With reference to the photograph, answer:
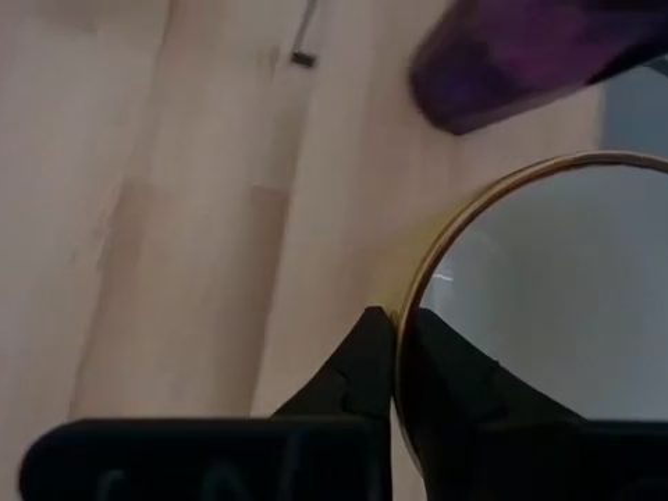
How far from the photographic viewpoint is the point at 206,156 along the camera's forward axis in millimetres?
367

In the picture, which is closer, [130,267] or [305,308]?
[305,308]

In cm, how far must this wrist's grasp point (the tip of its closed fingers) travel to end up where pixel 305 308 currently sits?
13.4

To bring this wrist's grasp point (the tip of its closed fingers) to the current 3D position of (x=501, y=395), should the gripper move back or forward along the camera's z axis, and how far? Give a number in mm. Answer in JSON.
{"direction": "back", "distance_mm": 46}

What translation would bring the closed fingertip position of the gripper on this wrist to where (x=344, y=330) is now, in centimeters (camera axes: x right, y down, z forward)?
(-1.0, 2.3, 13.4)

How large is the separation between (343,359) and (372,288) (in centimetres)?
17.3

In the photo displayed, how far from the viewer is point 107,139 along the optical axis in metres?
0.35

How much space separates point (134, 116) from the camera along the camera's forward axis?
0.35 m

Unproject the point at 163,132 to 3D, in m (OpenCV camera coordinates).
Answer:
(-0.133, -0.092, 0.359)

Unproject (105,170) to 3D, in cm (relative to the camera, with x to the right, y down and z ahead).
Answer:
(-17.1, -6.0, 34.4)

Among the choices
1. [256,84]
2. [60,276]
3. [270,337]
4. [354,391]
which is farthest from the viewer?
[256,84]

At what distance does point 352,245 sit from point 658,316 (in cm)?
14.8

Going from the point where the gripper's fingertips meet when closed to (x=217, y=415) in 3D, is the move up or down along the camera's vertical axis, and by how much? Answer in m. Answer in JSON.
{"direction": "down", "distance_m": 0.109}

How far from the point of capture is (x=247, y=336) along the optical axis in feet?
1.20

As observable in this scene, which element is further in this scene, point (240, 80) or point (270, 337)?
point (240, 80)

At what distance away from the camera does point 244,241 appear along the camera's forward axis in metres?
0.37

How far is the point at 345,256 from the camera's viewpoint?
0.803ft

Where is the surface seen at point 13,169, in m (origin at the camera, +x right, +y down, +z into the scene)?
(-0.226, -0.057, 0.327)

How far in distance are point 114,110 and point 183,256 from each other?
122mm

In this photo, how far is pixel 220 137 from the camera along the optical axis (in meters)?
0.37

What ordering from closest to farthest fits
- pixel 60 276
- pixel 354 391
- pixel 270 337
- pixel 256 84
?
pixel 354 391
pixel 270 337
pixel 60 276
pixel 256 84

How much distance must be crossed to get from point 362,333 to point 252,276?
290 millimetres

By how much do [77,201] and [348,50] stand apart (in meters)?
0.23

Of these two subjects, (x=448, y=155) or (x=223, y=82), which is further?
(x=223, y=82)

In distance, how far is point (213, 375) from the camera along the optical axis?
35.5cm

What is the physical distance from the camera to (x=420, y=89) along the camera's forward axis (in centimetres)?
25.3

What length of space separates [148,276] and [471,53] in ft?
0.89
